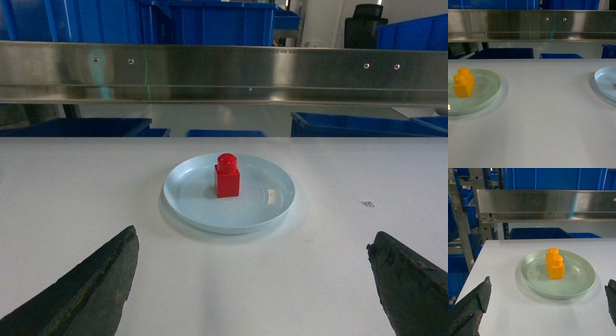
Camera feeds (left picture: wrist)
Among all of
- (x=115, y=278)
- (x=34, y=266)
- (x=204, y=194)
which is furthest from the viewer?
(x=204, y=194)

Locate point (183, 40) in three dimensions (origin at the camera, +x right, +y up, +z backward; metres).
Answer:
(-0.144, 0.440, -0.922)

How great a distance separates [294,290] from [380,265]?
0.21 metres

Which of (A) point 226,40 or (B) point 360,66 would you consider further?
(A) point 226,40

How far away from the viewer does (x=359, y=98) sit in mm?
536

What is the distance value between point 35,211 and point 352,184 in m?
0.46

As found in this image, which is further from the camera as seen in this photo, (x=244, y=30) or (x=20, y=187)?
(x=244, y=30)

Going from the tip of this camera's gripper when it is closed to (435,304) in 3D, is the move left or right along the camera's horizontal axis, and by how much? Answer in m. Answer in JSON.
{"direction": "right", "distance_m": 0.044}

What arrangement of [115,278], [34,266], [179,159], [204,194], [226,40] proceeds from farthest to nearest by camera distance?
[226,40] → [179,159] → [204,194] → [34,266] → [115,278]

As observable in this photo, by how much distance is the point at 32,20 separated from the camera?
439mm

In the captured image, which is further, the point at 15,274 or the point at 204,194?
the point at 204,194

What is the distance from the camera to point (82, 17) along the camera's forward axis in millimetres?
478

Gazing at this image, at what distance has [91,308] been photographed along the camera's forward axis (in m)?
0.07

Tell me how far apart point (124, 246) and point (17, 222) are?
0.36m

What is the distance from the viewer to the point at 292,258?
31.7 centimetres

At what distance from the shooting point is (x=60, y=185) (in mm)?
423

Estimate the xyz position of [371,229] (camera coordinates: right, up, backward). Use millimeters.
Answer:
(184, -70, -361)

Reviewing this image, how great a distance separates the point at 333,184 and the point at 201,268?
25.8 cm

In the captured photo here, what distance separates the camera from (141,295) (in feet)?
0.90

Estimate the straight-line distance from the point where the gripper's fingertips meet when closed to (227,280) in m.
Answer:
0.21

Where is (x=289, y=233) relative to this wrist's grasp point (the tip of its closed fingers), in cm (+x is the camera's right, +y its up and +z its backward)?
(6.8, -5.0, -24.7)

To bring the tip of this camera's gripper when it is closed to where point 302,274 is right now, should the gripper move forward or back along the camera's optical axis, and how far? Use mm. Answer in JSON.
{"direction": "forward", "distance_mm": 197}

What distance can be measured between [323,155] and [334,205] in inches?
6.33

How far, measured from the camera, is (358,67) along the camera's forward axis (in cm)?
51.0

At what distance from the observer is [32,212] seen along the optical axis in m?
0.37

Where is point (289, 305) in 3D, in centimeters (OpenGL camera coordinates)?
(5.9, -12.5, -26.8)

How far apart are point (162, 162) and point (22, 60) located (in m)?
0.28
